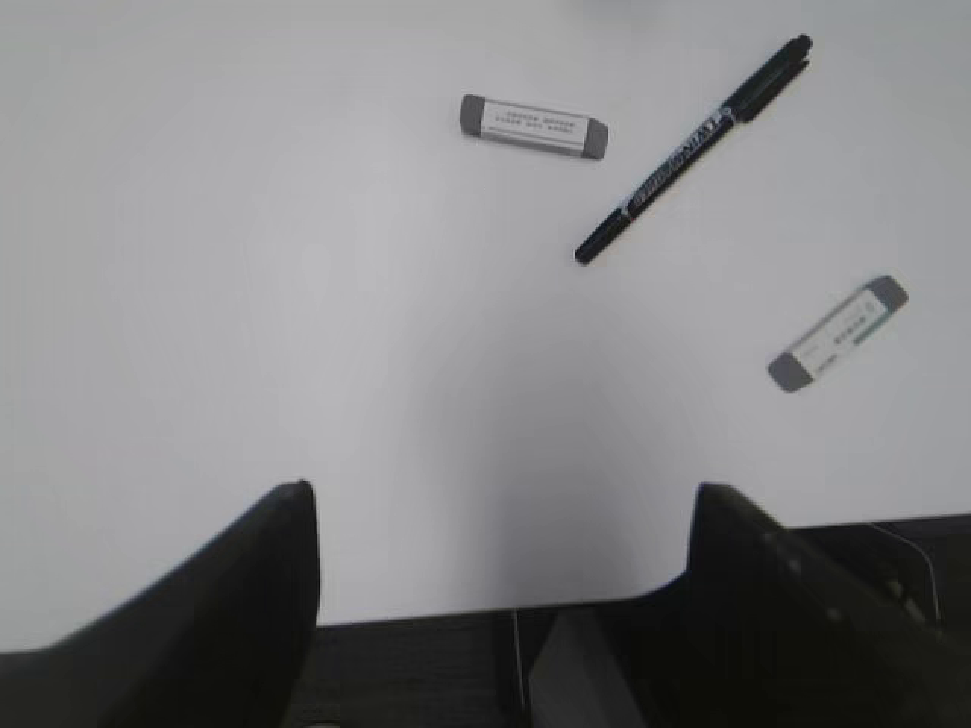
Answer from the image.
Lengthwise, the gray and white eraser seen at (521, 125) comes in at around 2.6 in.
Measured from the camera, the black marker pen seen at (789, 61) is 12.8 in away.
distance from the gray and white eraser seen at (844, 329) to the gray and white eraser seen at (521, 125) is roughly 6.5 in
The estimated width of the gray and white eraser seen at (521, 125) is 0.6 in.
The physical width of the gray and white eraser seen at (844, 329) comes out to 0.7 in.
